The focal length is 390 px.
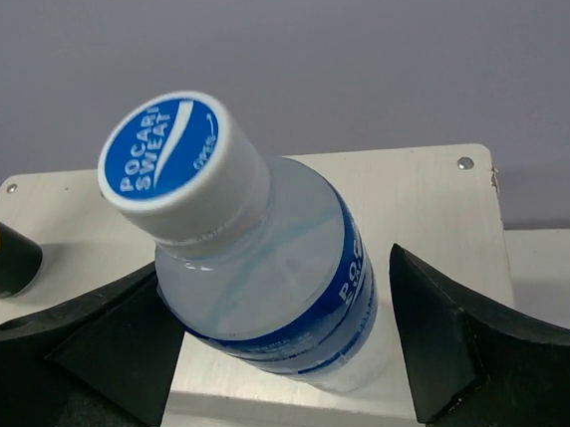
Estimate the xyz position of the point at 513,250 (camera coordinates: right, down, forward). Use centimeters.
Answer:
(35.3, 5.7, 58.4)

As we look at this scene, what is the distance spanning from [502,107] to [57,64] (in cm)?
49.2

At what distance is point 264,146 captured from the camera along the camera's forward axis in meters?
0.515

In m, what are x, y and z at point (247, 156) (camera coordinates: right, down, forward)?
(-0.007, -0.011, 0.076)

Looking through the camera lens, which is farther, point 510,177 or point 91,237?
point 510,177

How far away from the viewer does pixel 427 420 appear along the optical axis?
0.099 m

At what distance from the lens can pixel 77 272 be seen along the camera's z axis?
34.6 cm

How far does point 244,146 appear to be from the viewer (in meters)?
0.075

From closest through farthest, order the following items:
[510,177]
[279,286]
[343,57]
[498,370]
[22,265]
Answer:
1. [498,370]
2. [279,286]
3. [22,265]
4. [343,57]
5. [510,177]

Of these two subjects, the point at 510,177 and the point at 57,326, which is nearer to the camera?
the point at 57,326

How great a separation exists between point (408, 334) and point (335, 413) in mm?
140

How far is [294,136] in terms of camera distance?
19.30 inches

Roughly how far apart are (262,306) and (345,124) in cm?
39.6

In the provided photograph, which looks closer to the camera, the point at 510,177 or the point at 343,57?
the point at 343,57

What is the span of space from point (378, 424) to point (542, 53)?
1.150 ft

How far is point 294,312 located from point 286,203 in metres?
0.027

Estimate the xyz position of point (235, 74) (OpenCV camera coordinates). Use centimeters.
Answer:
(-5.3, -14.9, 41.8)

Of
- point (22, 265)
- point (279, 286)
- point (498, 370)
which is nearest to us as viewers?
point (498, 370)

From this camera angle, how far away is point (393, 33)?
0.351 meters

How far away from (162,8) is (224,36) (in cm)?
6.0

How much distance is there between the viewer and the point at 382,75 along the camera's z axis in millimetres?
393

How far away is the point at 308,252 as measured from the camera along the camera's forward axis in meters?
0.095

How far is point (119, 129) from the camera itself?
0.079 metres
